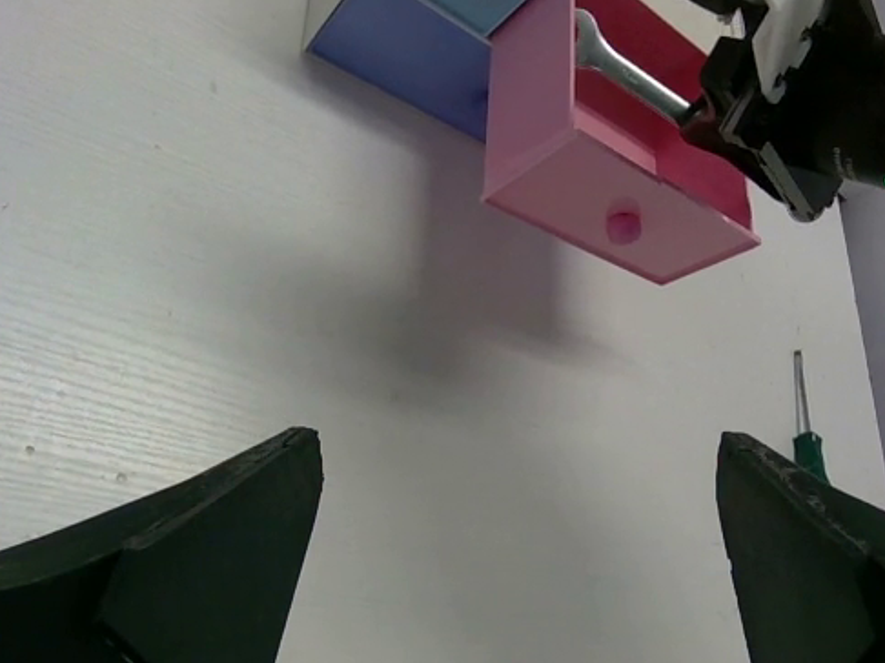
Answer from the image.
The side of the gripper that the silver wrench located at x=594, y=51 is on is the right.
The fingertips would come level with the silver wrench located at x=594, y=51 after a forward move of 29cm.
